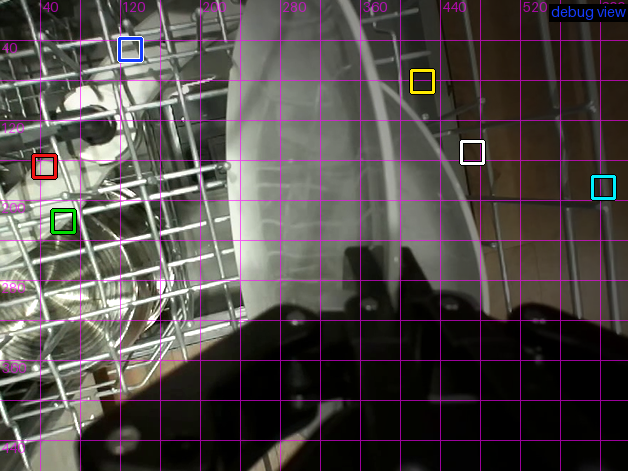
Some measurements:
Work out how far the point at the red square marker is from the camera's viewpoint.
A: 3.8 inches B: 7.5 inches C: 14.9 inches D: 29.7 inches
C

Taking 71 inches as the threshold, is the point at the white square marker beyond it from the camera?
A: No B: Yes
A

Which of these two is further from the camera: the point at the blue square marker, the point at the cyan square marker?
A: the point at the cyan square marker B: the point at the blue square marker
B

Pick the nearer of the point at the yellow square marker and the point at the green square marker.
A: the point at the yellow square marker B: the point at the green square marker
B

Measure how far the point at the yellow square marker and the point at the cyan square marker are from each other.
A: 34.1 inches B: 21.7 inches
B

